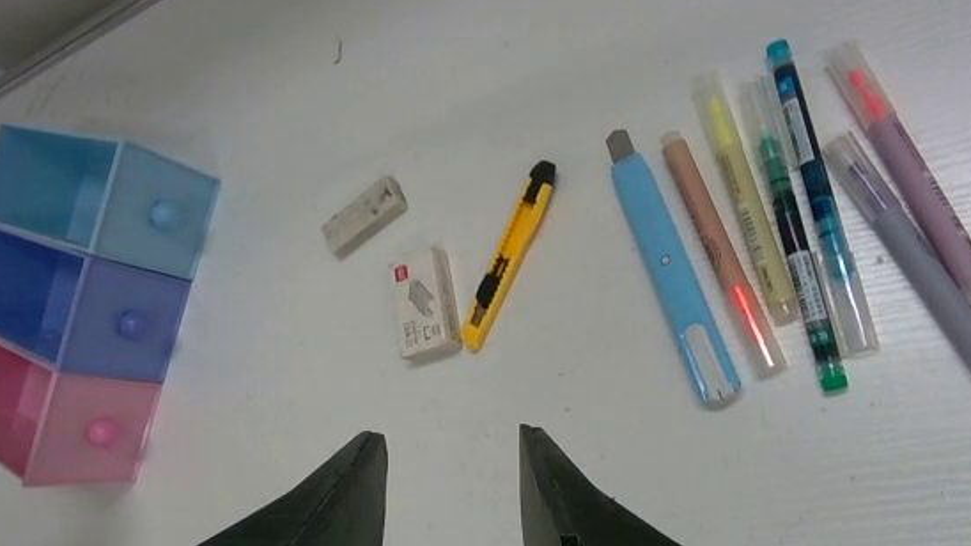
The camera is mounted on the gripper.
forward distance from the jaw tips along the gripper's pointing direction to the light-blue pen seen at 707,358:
4.3 inches.
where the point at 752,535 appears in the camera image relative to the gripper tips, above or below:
Below.
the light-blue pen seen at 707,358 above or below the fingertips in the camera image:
Above.
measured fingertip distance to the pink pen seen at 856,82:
9.9 inches.
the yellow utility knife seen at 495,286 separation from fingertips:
8.6 inches.
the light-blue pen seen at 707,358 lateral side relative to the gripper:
Right.
